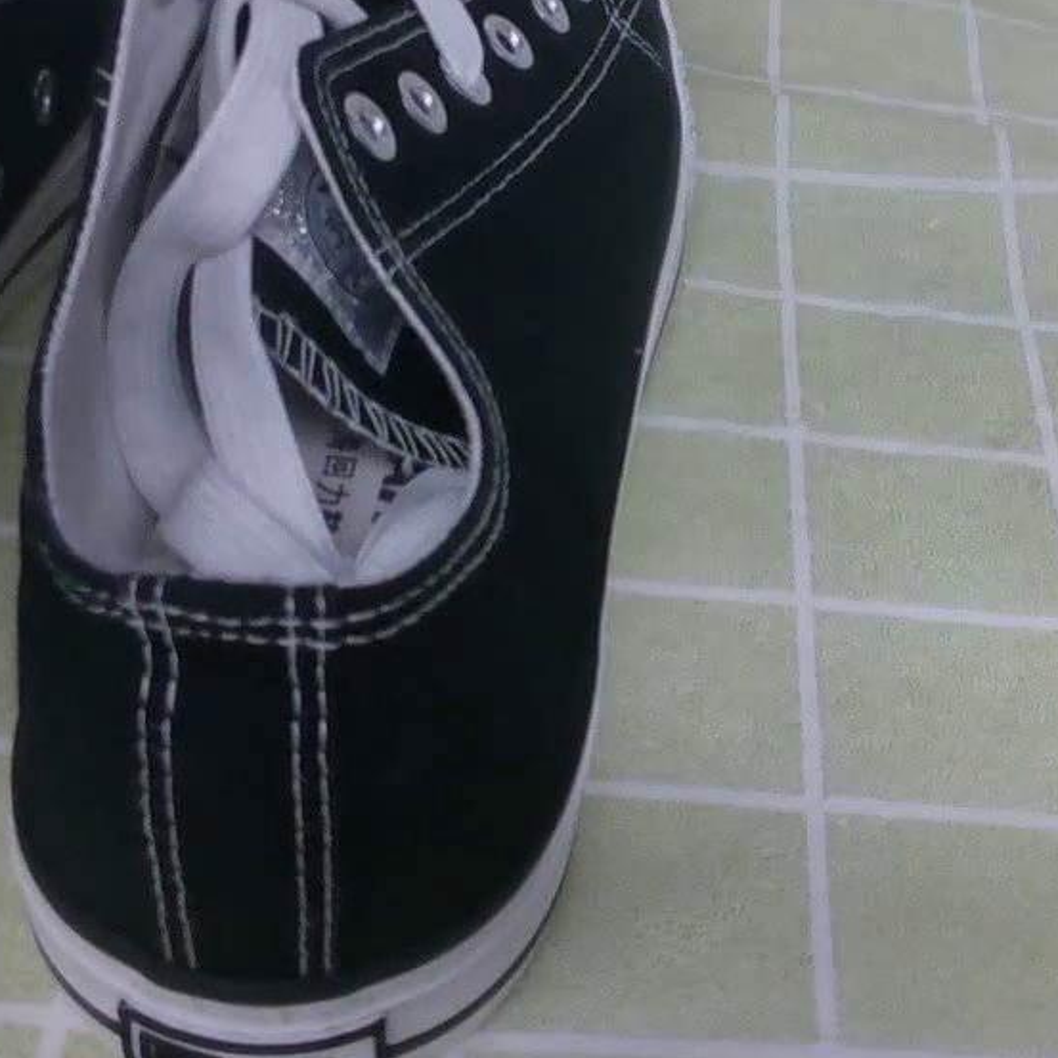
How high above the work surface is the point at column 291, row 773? ~6.4 cm
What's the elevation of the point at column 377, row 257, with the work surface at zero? ~6.2 cm
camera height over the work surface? ~20.6 cm
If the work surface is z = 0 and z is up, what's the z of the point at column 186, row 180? ~6.8 cm
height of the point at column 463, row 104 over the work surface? ~5.7 cm
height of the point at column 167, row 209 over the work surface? ~6.5 cm
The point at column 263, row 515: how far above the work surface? ~4.0 cm
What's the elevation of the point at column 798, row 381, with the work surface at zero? ~0.0 cm
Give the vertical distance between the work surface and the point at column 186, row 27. ~7.7 cm
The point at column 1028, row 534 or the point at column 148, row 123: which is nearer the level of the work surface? The point at column 1028, row 534
